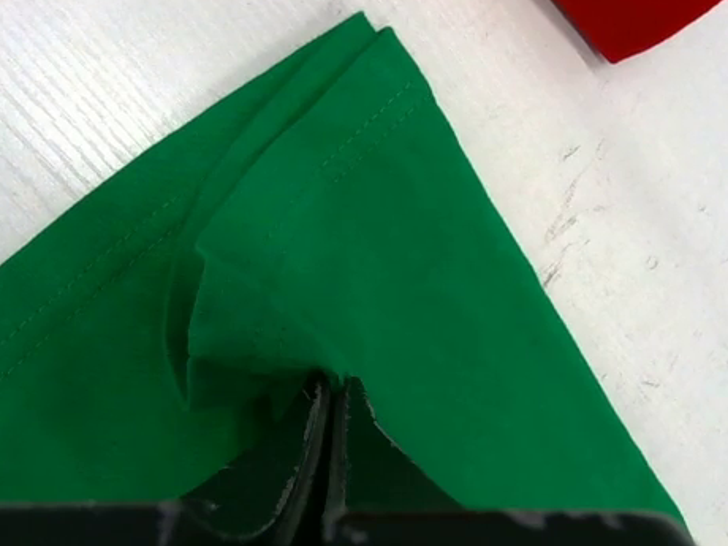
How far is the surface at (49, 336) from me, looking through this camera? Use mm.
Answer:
145
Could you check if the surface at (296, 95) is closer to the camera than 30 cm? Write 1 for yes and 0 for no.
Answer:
1
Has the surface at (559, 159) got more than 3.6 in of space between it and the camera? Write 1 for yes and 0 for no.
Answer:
1
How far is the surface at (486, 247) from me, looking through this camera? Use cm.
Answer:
18.3
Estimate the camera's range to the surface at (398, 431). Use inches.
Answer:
6.9
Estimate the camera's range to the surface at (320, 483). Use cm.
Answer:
8.7
